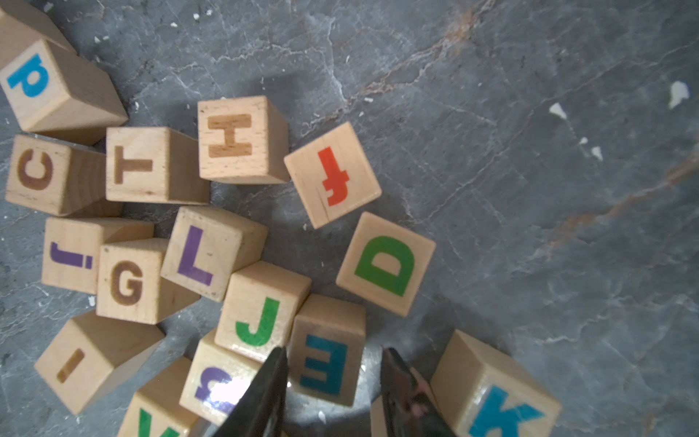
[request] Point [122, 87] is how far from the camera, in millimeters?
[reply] 134mm.
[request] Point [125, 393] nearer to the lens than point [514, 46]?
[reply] Nope.
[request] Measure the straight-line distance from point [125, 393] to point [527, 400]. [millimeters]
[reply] 200mm.
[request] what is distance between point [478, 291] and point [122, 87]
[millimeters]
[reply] 211mm.
